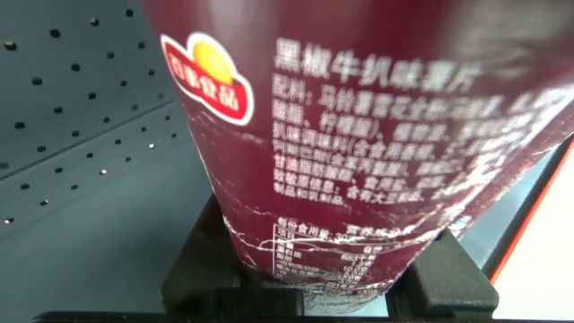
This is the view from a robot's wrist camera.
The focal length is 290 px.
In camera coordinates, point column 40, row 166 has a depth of 221 mm.
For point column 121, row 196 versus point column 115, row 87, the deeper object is point column 121, row 196.
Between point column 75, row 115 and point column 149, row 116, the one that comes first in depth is point column 75, row 115.
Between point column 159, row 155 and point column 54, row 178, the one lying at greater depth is point column 159, row 155.
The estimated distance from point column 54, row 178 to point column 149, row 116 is 89 mm.
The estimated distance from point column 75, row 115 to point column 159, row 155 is 83 mm.
